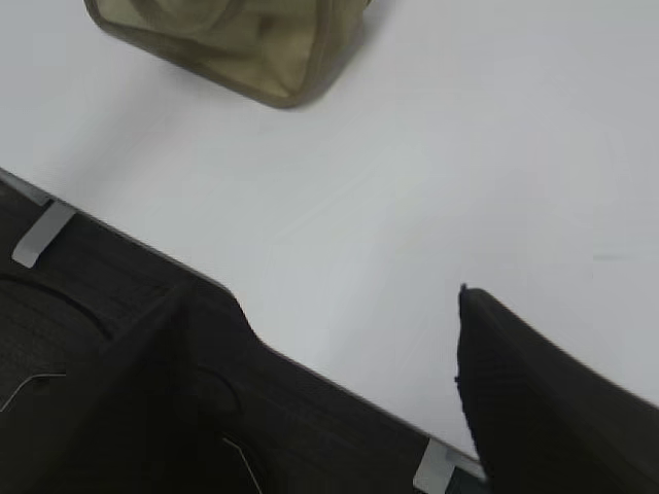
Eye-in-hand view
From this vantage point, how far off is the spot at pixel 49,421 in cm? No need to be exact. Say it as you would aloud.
seven centimetres
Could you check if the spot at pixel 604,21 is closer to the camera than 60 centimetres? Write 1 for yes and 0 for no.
1
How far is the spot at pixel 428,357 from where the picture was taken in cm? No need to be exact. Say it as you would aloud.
thirty-four centimetres
